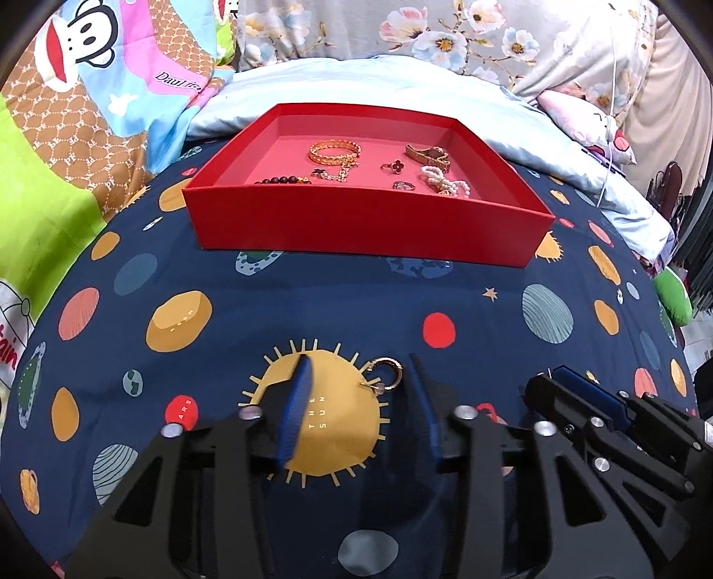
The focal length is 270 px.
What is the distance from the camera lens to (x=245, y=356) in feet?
0.413

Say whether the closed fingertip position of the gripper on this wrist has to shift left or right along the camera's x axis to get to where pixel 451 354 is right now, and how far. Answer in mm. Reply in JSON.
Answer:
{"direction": "right", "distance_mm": 50}

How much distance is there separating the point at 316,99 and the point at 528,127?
20.25 inches

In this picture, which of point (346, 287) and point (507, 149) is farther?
point (507, 149)

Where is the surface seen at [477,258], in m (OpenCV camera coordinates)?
(0.082, -0.022, 0.174)

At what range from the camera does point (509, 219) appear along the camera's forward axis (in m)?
0.147

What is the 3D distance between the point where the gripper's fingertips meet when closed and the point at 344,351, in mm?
8

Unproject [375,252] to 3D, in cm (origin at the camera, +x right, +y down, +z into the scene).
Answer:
(1.2, -2.4, 17.2)

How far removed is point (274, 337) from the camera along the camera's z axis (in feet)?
0.440

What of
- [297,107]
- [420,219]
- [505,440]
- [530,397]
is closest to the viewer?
[505,440]

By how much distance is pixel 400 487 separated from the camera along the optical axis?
0.305 ft

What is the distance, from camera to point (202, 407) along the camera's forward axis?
0.105 meters

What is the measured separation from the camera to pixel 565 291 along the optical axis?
172 millimetres

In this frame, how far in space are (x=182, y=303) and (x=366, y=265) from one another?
0.384 feet

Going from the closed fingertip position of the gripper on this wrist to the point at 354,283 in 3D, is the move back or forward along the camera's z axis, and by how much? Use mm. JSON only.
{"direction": "forward", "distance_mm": 30}

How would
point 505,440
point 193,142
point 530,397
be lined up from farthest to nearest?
1. point 193,142
2. point 530,397
3. point 505,440

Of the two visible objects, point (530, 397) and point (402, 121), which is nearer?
point (530, 397)

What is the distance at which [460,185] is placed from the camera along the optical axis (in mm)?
223

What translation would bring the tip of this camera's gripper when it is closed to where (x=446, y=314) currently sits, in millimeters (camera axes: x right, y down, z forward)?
(51, -21, 20)

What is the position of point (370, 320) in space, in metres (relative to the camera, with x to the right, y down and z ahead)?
(0.007, 0.016, 0.145)

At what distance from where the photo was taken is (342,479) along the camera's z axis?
0.308 feet

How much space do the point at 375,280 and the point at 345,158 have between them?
0.165m

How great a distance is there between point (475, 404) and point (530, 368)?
4.4 centimetres

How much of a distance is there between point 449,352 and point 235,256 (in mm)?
144

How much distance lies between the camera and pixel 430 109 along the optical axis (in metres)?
0.374

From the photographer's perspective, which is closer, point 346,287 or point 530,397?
point 530,397

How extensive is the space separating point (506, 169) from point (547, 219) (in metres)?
0.082
